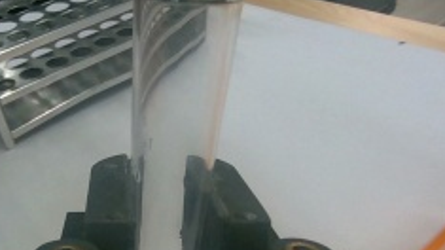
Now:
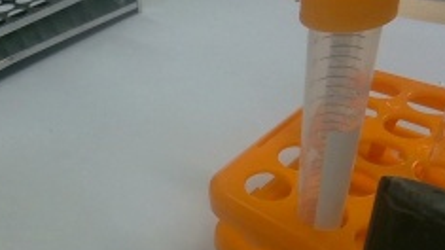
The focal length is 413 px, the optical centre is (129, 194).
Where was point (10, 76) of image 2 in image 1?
[90, 107]
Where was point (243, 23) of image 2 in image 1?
[343, 67]
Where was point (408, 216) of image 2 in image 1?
on the gripper
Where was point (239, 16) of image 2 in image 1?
[338, 57]
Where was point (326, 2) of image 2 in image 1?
out of view
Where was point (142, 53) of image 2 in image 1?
[234, 94]
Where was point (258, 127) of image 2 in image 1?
[380, 203]
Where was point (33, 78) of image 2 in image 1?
[115, 112]
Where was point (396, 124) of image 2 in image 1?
out of view
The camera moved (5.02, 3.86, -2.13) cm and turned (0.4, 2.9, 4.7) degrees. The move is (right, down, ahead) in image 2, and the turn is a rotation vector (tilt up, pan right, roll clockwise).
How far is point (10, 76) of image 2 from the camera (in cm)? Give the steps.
Match in image 1: (90, 107)
Lens distortion: small
Corrected for the turn = (90, 107) rotated by (-0.4, -2.9, -4.7) degrees = (62, 114)
Disparity in x = 62 - 10 = 52 px
Pixels from centre = 62 - 129 = -67 px
Depth = (focal length * move right - pixels from centre * move ahead) / disparity = (413 * 5.02 - (-67) * (-2.13)) / 52 = (2073.26 - 142.71) / 52 = 1930.55 / 52 = 37.1 cm
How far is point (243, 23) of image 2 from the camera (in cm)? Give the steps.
Match in image 1: (343, 67)
Lens distortion: small
Corrected for the turn = (343, 67) rotated by (-0.4, -2.9, -4.7) degrees = (306, 57)
Disparity in x = 306 - 243 = 63 px
Pixels from centre = 306 - 129 = 177 px
Depth = (focal length * move right - pixels from centre * move ahead) / disparity = (413 * 5.02 - 177 * (-2.13)) / 63 = (2073.26 - (-377.01)) / 63 = 2450.27 / 63 = 38.9 cm
